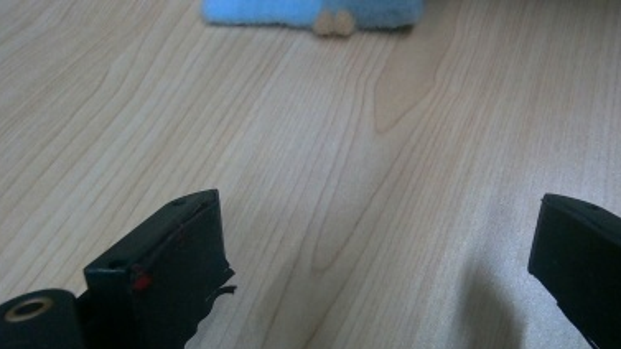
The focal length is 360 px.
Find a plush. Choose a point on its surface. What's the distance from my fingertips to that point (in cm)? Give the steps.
Where the fingertips would meet: at (376, 218), depth ~ 11.2 cm
Plush: at (333, 17), depth ~ 16.0 cm
Ahead = object depth - fingertip depth = 16.0 - 11.2 = 4.8 cm
Right of the fingertips ~ -1.5 cm
Down from the fingertips ~ -8.8 cm
Straight-line distance = sqrt(ahead**2 + right**2 + down**2) = sqrt(4.8**2 + (-1.5)**2 + (-8.8)**2) = 10.1 cm
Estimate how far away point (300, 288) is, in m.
0.11
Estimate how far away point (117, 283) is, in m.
0.06
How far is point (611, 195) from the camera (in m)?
0.12
